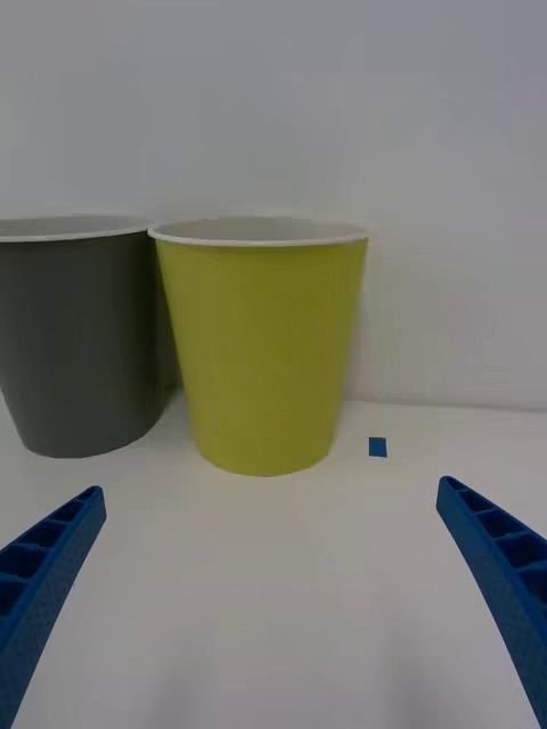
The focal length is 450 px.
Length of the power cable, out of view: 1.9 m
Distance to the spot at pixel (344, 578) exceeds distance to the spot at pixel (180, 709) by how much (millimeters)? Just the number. 85
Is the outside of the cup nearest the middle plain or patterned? It is plain, with no pattern on it.
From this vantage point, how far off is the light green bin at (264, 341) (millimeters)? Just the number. 371
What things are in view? Two cups, a small blue square and gripper fingers
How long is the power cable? The power cable is 1.9 m long.
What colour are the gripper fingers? Dark blue
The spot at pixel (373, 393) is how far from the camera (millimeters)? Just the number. 582
